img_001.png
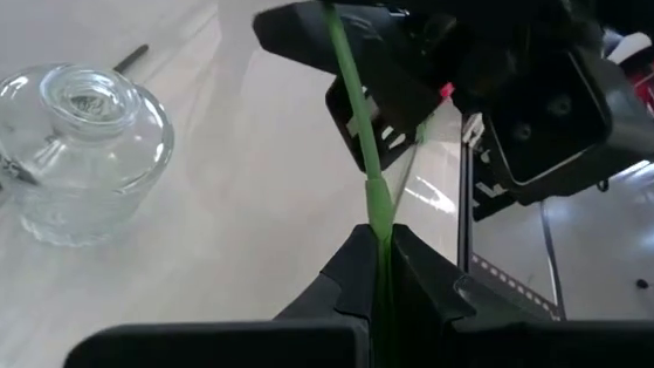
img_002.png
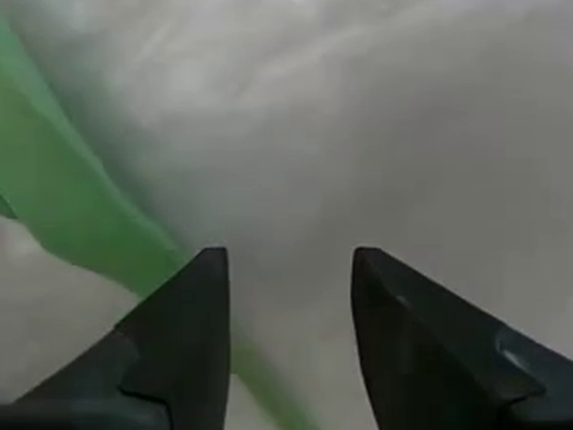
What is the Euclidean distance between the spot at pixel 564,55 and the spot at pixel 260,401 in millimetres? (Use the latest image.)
85 mm
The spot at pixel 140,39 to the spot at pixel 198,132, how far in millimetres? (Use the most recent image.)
21 mm
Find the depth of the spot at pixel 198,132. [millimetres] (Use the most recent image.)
116 mm
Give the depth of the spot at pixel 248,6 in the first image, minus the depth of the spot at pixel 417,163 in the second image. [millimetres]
300 mm
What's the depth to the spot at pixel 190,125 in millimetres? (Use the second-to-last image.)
296 mm
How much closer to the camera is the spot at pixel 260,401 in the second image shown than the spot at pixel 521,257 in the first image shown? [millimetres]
1924 mm
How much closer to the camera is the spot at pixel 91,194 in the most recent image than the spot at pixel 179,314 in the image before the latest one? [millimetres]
110 mm
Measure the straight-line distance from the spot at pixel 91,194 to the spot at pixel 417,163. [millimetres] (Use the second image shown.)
60 mm
